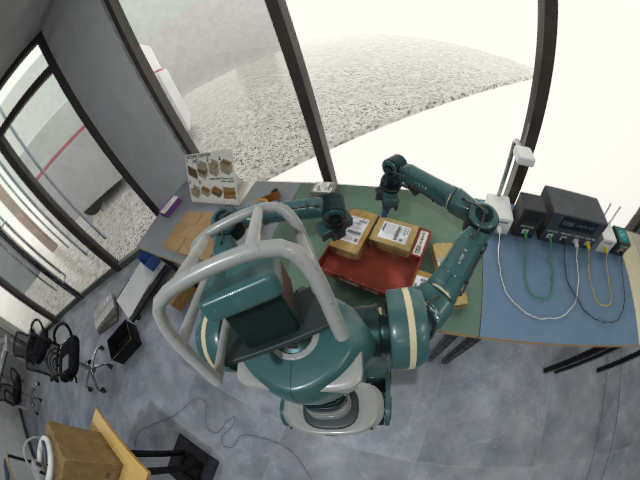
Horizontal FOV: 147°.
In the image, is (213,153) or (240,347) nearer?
(240,347)

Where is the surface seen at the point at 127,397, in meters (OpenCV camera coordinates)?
(-1.743, 1.426, 1.448)

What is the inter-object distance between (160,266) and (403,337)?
2.467 metres

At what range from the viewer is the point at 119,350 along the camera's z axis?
1.766m

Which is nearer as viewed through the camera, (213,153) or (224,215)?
(224,215)

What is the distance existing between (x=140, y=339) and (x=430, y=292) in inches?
98.02

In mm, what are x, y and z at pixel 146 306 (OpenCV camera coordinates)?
(-1756, 673, 2032)

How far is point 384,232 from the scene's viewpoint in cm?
87.6

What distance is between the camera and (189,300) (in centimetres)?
195.4

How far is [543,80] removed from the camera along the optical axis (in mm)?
451

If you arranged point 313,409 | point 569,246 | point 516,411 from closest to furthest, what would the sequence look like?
1. point 313,409
2. point 569,246
3. point 516,411

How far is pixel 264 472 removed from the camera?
1.022m

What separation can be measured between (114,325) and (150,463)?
154.9 centimetres

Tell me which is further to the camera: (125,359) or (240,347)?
(125,359)

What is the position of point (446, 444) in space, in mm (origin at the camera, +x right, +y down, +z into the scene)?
(703, 1137, 924)

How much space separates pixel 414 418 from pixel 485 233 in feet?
3.880

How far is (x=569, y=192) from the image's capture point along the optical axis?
62.3 centimetres

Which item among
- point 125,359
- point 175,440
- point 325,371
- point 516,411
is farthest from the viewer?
point 125,359

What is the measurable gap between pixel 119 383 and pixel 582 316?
323.4 cm

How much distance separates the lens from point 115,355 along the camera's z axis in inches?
65.03

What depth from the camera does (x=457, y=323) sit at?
0.668m

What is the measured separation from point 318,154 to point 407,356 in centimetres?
95.8

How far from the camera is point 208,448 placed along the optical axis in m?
1.152
